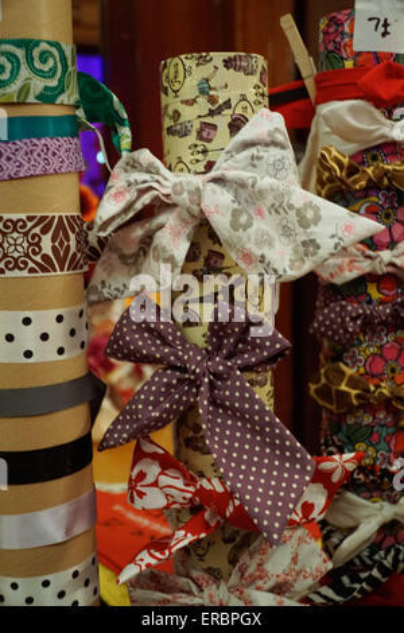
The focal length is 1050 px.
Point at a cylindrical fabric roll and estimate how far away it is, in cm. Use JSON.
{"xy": [194, 150], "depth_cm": 81.5}
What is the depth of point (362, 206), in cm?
88.9
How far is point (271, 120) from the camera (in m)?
0.787
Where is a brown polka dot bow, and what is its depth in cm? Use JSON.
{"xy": [220, 408], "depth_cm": 79.3}
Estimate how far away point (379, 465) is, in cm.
90.6
